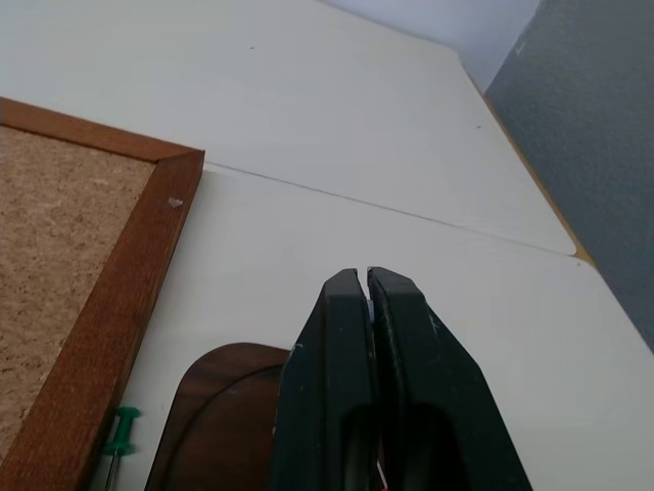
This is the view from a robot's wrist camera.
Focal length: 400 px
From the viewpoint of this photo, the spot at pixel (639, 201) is 39.8cm away.
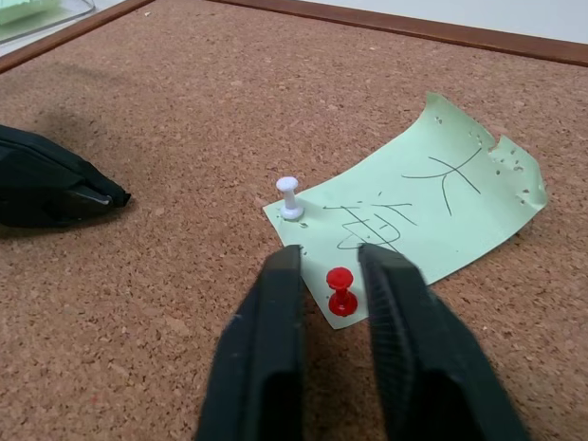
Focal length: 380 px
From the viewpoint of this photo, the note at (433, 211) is 11.6cm away.
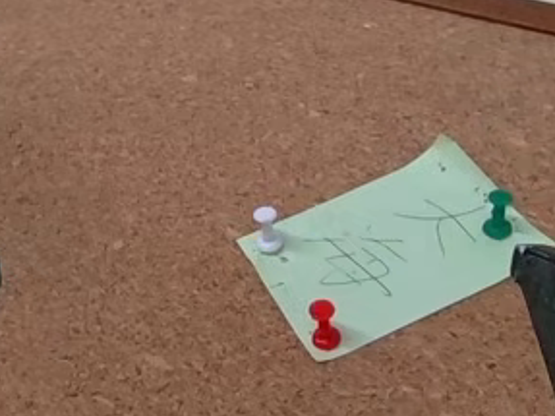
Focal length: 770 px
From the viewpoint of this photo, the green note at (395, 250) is 22.0cm away.
